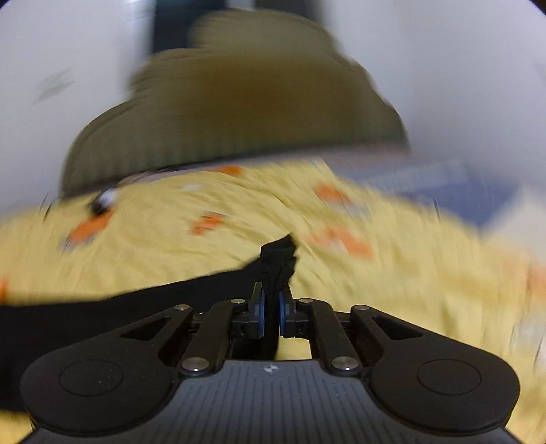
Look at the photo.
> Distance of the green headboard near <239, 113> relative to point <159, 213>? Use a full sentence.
The actual distance between point <159, 213> and the green headboard near <239, 113> is close to 82.5 cm.
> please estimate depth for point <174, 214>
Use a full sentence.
Looking through the camera, point <174, 214> is about 48.1 cm away.
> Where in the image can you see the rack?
This photo doesn't show any rack.
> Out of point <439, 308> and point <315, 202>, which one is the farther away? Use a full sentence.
Looking at point <439, 308> and point <315, 202>, the one further back is point <315, 202>.
